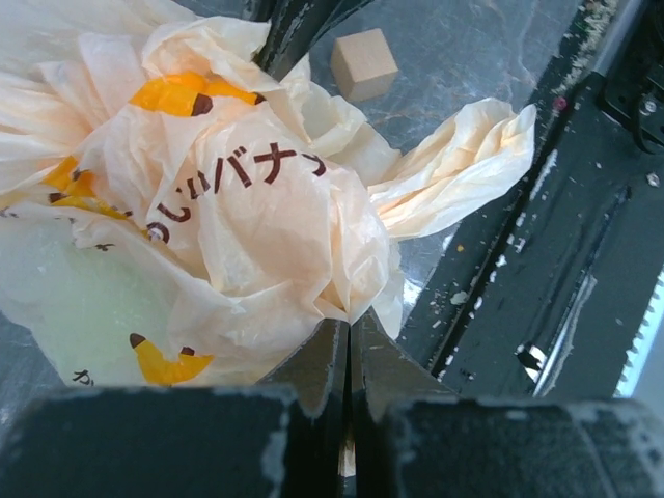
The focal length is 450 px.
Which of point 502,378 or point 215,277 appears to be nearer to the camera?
point 215,277

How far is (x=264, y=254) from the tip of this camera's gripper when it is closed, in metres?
0.04

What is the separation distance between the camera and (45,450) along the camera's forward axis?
32 mm

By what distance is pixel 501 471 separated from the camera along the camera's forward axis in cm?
2.9

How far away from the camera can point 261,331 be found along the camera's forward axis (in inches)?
4.62

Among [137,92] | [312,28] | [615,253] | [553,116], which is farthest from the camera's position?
[553,116]

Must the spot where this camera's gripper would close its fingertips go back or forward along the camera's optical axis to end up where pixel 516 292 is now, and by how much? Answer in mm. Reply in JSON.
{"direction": "forward", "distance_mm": 141}

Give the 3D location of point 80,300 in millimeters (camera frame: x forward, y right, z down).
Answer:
(139, -76, 16)

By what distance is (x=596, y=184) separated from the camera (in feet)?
1.02

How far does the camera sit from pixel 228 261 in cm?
11.4

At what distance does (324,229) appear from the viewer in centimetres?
11.0

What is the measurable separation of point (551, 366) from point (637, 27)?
274 millimetres

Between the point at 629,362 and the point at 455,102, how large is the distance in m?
0.21

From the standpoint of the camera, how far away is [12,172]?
12.6 centimetres

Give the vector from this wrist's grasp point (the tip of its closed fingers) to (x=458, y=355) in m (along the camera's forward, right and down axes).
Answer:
(0.129, 0.073, 0.048)

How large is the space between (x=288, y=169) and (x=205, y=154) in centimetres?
2.0

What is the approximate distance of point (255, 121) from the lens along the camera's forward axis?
0.374 ft

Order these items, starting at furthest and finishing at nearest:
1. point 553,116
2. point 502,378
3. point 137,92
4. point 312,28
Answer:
point 553,116, point 502,378, point 312,28, point 137,92

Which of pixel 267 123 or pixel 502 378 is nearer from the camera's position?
pixel 267 123

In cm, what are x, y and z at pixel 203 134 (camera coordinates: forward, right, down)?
(10.9, -3.1, -2.7)

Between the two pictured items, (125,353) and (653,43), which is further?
(653,43)

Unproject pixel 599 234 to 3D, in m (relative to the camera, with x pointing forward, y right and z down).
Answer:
(0.305, 0.188, -0.010)

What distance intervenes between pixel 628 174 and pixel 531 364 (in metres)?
0.16

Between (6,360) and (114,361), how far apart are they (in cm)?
14.3

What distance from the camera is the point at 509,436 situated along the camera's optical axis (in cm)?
3.0

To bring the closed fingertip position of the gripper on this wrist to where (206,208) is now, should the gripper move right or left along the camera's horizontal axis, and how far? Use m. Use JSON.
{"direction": "left", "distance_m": 0.036}

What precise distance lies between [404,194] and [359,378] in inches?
2.93
